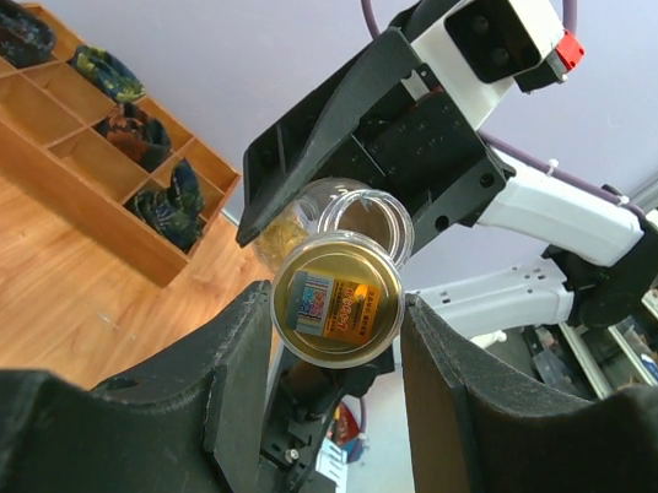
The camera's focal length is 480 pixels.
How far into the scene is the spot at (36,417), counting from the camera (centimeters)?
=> 3.4 cm
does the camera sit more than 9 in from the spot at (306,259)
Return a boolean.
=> False
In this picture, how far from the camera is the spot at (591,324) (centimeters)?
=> 49.4 cm
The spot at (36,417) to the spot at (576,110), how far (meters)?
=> 0.771 m
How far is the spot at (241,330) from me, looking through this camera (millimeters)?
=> 101 mm
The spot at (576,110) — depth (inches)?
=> 26.5 in
